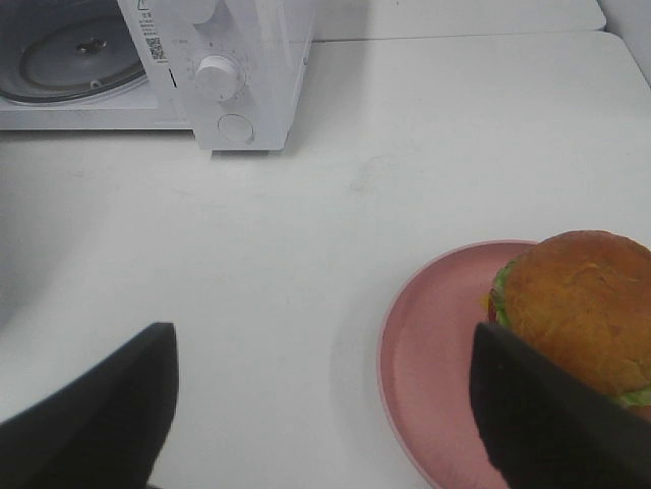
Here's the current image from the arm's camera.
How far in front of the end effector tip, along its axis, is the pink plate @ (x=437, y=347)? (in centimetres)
21.7 cm
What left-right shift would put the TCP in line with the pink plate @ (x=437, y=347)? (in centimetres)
right: 8.7 cm
